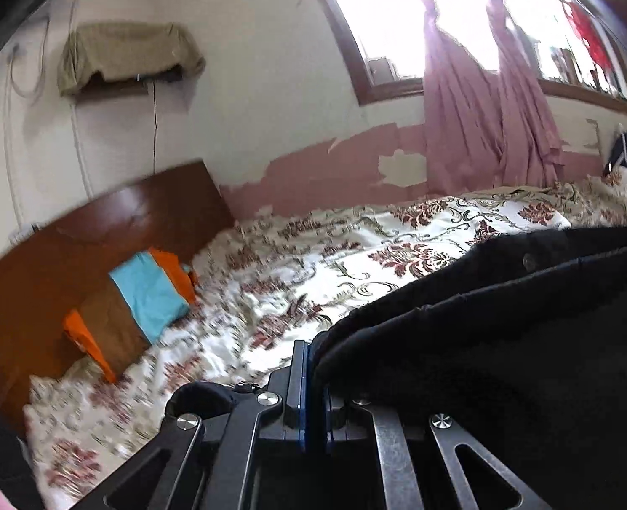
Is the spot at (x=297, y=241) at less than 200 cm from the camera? Yes.
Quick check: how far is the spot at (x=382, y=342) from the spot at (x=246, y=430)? The direct distance between the spot at (x=382, y=342) and the spot at (x=246, y=430) works out to 56 mm.
